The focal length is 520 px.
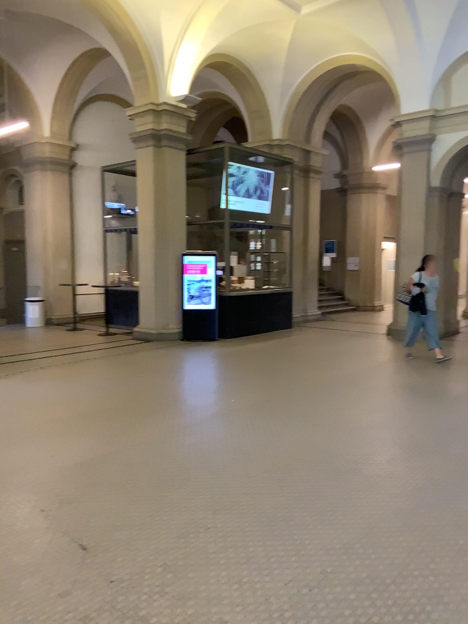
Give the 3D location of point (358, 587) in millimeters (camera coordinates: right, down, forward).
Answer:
(622, 1401, 2572)

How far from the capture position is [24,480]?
3762mm

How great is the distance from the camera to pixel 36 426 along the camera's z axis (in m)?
4.89

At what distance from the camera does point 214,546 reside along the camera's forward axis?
2.94 metres

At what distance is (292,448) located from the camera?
14.5ft

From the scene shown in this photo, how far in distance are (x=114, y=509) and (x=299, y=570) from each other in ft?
4.21

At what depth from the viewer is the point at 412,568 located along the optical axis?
107 inches

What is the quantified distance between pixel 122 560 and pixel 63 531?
502mm

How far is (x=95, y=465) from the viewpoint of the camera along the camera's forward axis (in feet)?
13.2

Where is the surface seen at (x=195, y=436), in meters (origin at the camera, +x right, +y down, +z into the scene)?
(-0.34, 1.19, 4.69)

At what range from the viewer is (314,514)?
330 cm

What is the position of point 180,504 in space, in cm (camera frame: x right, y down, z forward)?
(-35, 132, 342)

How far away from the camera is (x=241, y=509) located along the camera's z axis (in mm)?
3361

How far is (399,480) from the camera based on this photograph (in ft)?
12.5
